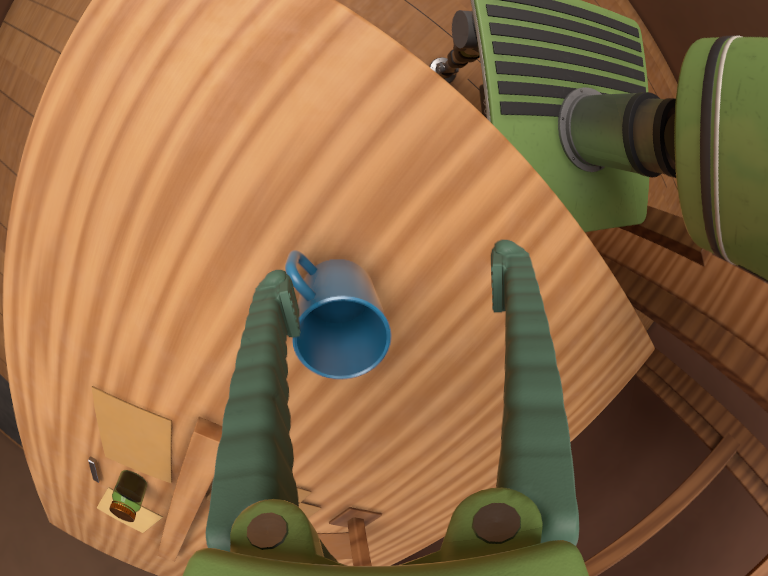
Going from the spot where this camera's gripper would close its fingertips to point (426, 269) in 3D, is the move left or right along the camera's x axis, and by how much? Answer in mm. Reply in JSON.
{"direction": "right", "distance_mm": 46}

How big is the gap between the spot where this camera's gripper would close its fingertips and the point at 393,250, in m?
0.147

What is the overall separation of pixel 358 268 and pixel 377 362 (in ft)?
0.352

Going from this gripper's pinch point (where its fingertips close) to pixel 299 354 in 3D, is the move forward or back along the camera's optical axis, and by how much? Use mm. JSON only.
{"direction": "forward", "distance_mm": 55}

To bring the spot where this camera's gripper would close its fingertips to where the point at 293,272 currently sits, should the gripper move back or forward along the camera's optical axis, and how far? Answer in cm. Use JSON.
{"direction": "forward", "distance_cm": 4.1}

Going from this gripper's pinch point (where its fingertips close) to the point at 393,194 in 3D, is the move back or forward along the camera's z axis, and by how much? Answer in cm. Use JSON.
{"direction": "forward", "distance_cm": 11.5}

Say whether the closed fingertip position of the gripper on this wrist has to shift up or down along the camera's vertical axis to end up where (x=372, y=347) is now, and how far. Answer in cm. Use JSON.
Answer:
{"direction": "down", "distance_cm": 6.6}

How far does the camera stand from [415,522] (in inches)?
26.82

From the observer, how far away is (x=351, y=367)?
12.54 inches

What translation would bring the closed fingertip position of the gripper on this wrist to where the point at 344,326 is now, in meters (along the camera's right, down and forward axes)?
(-0.053, 0.052, 0.154)

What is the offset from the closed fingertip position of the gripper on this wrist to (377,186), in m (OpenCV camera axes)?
(-0.013, -0.104, 0.108)

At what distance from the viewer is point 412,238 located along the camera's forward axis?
37.3cm

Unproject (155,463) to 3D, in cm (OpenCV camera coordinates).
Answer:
(-44.1, 33.9, 45.9)

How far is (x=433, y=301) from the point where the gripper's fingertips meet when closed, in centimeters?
19.0

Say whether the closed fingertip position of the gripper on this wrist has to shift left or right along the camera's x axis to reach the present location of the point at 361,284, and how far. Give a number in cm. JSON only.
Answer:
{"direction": "left", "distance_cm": 2.7}

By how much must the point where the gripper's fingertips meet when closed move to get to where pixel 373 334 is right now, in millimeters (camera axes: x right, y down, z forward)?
(-17, 54, 107)

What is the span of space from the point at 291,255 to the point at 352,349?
0.391ft

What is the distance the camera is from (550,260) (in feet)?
1.378

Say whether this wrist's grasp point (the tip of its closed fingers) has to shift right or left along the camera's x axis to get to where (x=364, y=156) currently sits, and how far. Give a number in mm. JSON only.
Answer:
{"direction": "left", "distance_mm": 26}

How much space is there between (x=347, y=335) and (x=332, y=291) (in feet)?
0.334
